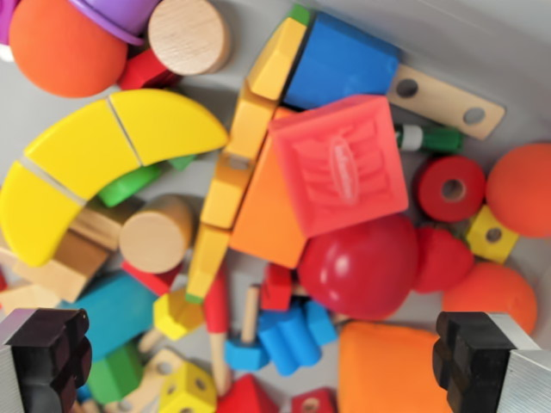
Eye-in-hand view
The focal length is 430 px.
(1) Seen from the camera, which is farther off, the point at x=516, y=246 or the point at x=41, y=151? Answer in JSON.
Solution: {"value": "point at x=516, y=246"}
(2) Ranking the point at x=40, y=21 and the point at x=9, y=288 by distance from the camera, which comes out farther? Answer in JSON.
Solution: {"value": "point at x=9, y=288"}
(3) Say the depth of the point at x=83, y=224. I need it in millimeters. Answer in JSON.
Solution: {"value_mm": 303}
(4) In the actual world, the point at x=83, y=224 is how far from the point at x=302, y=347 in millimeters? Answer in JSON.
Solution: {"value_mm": 176}
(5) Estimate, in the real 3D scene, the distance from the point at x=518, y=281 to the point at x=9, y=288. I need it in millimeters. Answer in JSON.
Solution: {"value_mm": 370}
